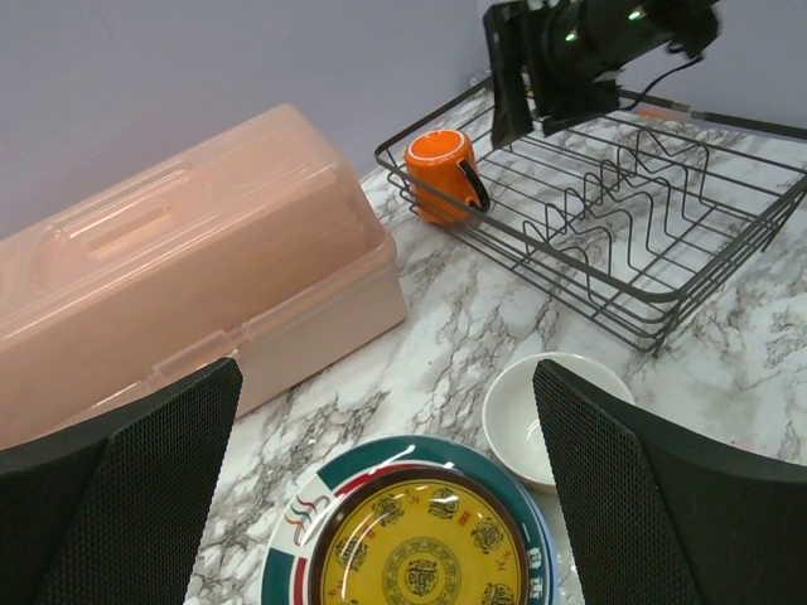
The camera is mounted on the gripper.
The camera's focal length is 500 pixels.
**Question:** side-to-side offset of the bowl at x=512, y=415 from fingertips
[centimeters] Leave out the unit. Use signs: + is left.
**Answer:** -9.7

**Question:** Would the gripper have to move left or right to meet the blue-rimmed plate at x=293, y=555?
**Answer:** left

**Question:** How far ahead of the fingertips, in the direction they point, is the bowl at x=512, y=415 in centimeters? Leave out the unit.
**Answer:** 12.0

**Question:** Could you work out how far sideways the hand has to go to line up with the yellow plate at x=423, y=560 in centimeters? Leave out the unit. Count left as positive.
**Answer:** -1.8

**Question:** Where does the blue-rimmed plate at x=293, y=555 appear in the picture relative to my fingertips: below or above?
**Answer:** below

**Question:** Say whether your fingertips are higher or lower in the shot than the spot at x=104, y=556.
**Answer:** higher

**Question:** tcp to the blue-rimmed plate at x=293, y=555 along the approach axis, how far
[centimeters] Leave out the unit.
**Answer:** 1.1

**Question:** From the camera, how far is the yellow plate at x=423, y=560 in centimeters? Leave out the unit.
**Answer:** 34.9

